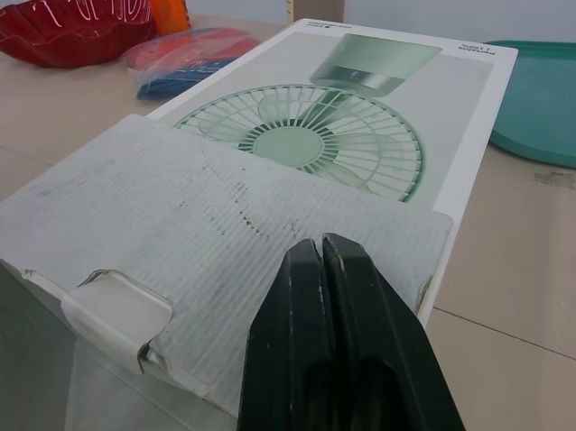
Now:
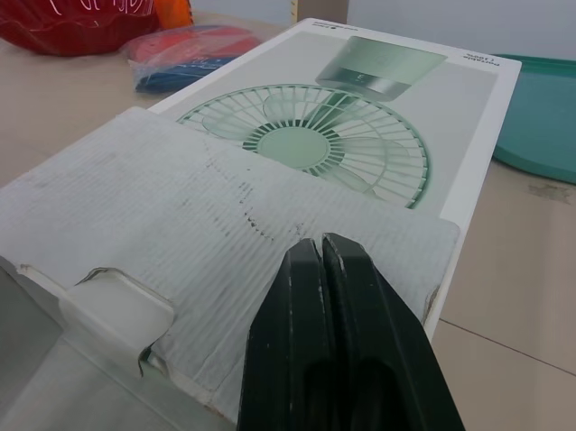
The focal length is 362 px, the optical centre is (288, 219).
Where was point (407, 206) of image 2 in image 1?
[401, 199]
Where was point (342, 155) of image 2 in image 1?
[336, 152]
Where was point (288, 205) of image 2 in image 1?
[283, 202]
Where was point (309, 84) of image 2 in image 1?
[303, 83]
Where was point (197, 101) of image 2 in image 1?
[193, 106]
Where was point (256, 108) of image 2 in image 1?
[251, 110]
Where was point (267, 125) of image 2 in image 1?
[262, 126]
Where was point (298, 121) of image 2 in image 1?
[292, 120]
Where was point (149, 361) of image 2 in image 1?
[148, 357]
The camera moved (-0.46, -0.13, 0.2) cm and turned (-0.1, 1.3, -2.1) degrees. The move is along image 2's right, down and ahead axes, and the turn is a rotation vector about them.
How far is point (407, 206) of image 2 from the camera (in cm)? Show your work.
In image 1: (401, 199)
Lens distortion: small
Corrected for the turn = (401, 199) rotated by (0.1, -1.3, 2.1) degrees = (393, 202)
Parallax in x = 393 - 407 = -14 px
Pixels from centre = 393 - 288 = 105 px
Depth = (focal length * move right - pixels from centre * move ahead) / parallax = (362 * (-0.46) - 105 * 0.2) / (-14) = (-166.52 - 21) / (-14) = -187.52 / (-14) = 13.4 cm
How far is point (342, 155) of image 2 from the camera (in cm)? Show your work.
In image 1: (336, 152)
Lens distortion: small
Corrected for the turn = (336, 152) rotated by (0.1, -1.3, 2.1) degrees = (330, 153)
Parallax in x = 330 - 342 = -12 px
Pixels from centre = 330 - 288 = 42 px
Depth = (focal length * move right - pixels from centre * move ahead) / parallax = (362 * (-0.46) - 42 * 0.2) / (-12) = (-166.52 - 8.4) / (-12) = -174.92 / (-12) = 14.6 cm
